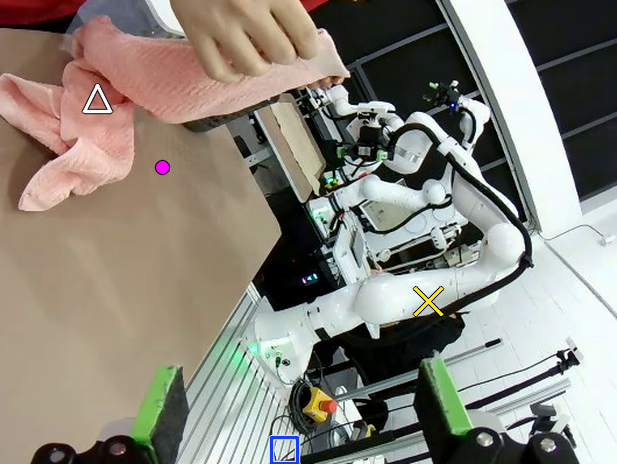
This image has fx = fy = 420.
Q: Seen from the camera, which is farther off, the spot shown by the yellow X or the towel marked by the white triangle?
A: spot shown by the yellow X
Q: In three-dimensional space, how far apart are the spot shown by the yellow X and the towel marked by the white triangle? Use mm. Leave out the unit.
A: 796
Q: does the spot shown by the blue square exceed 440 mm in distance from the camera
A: Yes
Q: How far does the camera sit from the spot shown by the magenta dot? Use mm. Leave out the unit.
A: 741
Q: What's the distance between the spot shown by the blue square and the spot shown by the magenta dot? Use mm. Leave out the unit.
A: 746
